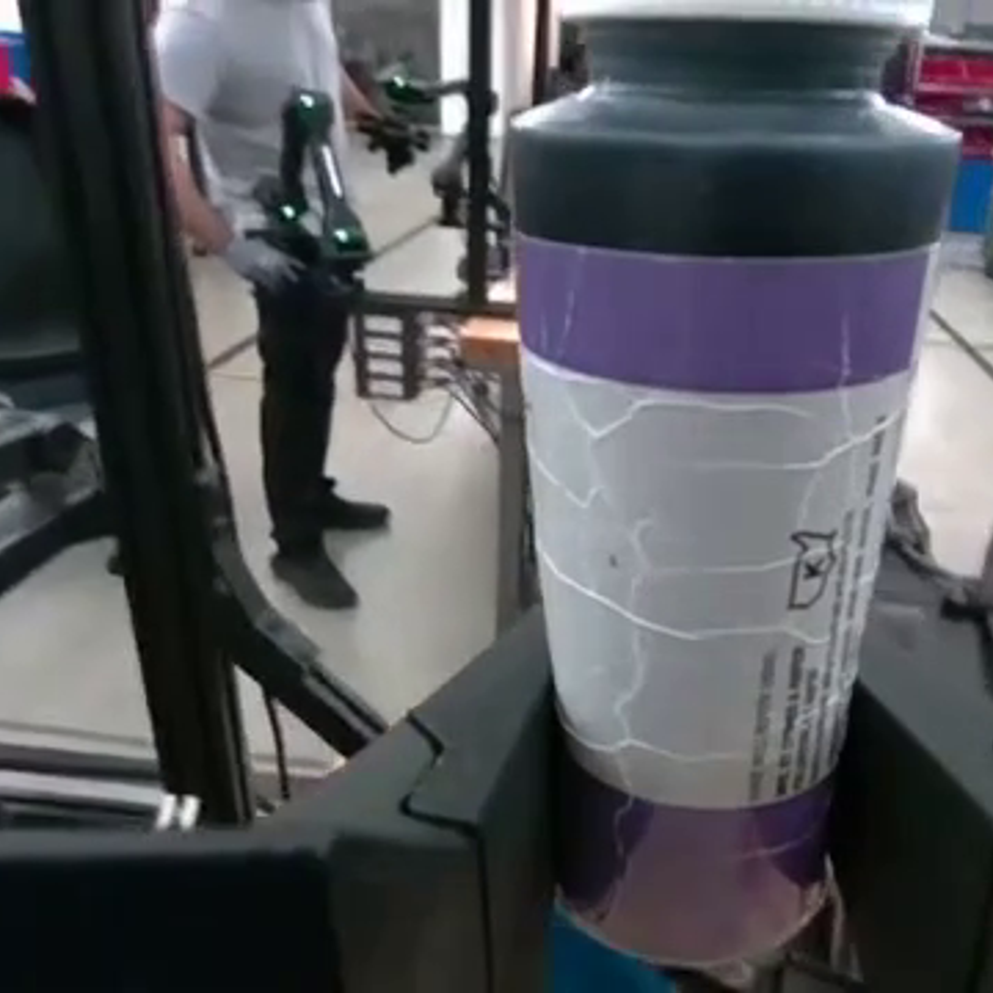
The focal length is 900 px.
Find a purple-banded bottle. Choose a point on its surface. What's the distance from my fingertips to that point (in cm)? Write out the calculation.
Where the fingertips would meet: pixel (692, 642), depth ≈ 10.9 cm
Purple-banded bottle: pixel (721, 470), depth ≈ 6.4 cm
Ahead = object depth - fingertip depth = 6.4 - 10.9 = -4.5 cm
Right of the fingertips ≈ -0.2 cm
Down from the fingertips ≈ -2.0 cm
Straight-line distance = √(ahead² + right² + down²) = √((-4.5)² + (-0.2)² + (-2.0)²) = 4.9 cm
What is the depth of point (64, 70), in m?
0.328
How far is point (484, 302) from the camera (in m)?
1.793
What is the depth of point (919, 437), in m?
3.512
